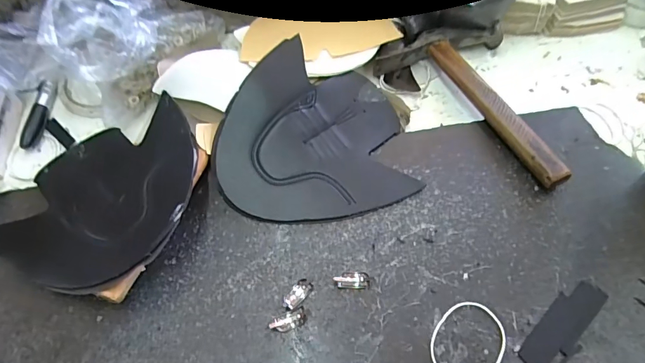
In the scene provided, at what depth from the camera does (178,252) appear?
0.34 meters

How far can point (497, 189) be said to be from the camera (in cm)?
36.0

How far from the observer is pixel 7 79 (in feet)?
1.15

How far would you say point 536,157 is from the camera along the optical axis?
352 millimetres

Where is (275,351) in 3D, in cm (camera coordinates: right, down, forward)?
(-3.5, 12.6, 30.2)

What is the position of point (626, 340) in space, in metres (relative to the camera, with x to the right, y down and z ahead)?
(0.221, 0.116, 0.296)

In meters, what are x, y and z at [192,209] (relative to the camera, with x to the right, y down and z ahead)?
(-0.114, 0.025, 0.359)

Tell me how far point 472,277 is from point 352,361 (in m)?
0.12

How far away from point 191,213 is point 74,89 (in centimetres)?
21.4

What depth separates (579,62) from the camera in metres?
0.45

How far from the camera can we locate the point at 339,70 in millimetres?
410

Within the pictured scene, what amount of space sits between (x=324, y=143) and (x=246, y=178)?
0.258ft

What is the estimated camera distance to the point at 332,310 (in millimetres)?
315

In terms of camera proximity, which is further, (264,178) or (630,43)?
(630,43)

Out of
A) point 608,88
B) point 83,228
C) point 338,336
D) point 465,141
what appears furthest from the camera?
point 608,88

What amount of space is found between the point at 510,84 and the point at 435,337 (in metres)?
0.28

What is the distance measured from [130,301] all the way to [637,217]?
0.42 meters

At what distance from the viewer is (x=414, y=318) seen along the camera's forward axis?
0.31 metres

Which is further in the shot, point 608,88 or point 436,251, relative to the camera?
point 608,88

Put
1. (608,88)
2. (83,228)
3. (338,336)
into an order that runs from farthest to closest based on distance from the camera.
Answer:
(608,88), (83,228), (338,336)

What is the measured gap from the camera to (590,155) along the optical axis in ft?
1.22

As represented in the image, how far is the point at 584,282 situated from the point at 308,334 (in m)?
0.22
